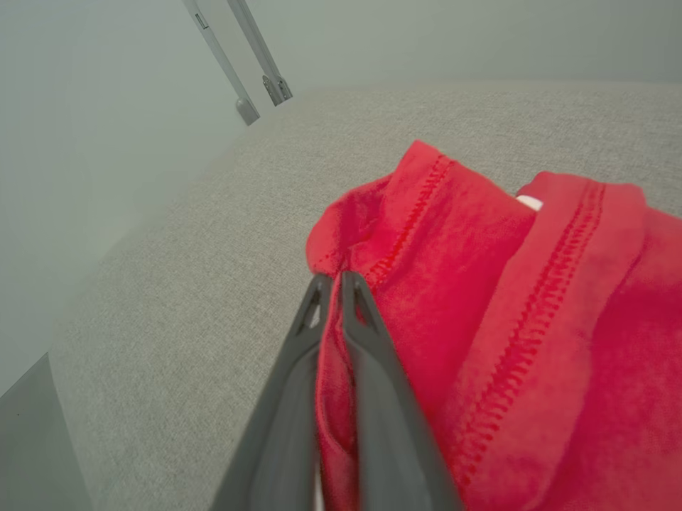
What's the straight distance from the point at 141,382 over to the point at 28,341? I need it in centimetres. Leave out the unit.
54.8
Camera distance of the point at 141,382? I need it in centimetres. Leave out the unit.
25.9
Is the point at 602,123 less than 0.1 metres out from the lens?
no
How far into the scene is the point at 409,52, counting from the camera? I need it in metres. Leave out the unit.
0.699
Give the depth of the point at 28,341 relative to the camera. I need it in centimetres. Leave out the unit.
60.2
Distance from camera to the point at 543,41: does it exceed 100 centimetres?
no
